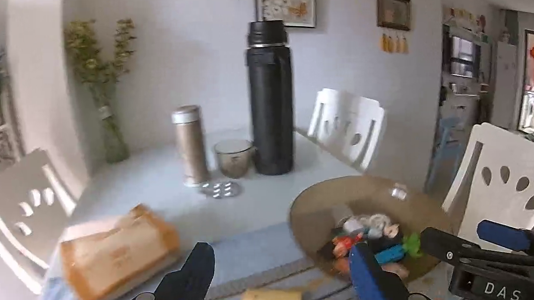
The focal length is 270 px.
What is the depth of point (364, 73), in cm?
119.8
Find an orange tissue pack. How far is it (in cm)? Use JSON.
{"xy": [118, 253], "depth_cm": 32.9}
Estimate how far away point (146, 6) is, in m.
0.716
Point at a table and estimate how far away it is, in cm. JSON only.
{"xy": [179, 184], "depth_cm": 67.2}
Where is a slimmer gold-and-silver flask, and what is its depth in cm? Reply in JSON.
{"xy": [190, 145], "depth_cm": 61.4}
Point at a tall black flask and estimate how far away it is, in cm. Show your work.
Position in the image: (270, 106)
Edges: (249, 99), (293, 96)
Span in pixels = √((293 − 249)² + (99 − 96)²) = 44 px
True span ≈ 10.7 cm
Distance from the camera = focal length × true span / span in pixels = 270 × 10.7 / 44 = 65.7 cm
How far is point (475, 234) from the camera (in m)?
0.611
